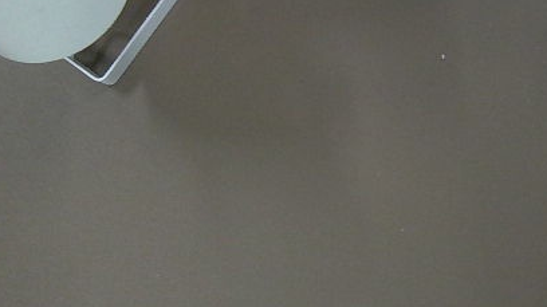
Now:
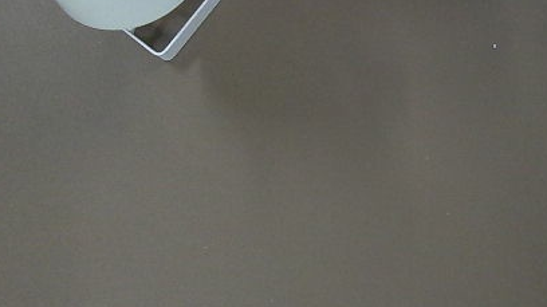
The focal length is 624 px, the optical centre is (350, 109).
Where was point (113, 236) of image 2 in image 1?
[60, 268]
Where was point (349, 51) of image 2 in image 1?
[294, 67]
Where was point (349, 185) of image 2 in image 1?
[298, 205]
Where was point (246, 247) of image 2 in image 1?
[195, 273]
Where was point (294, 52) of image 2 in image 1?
[238, 71]
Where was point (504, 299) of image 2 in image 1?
out of view
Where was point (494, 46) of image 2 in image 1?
[441, 56]
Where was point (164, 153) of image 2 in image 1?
[109, 180]
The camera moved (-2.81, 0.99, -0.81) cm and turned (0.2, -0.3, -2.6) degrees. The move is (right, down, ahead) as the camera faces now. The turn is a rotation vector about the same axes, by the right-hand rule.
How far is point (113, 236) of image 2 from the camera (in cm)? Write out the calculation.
Match in image 1: (60, 268)
Lens distortion: small
Without the rotation = (60, 268) rotated by (-0.2, 0.3, 2.6) degrees = (57, 257)
Disparity in x = 57 − 113 = -56 px
Pixels from centre = 57 − 350 = -293 px
Depth = (focal length × move right − pixels from centre × move ahead) / disparity = (624 × (-2.81) − (-293) × (-0.81)) / (-56) = (-1753.44 − 237.33) / (-56) = -1990.77 / (-56) = 35.5 cm
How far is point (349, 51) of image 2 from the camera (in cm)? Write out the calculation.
Match in image 1: (294, 67)
Lens distortion: small
Without the rotation = (294, 67) rotated by (-0.2, 0.3, 2.6) degrees = (299, 67)
Disparity in x = 299 − 349 = -50 px
Pixels from centre = 299 − 350 = -51 px
Depth = (focal length × move right − pixels from centre × move ahead) / disparity = (624 × (-2.81) − (-51) × (-0.81)) / (-50) = (-1753.44 − 41.31) / (-50) = -1794.75 / (-50) = 35.9 cm
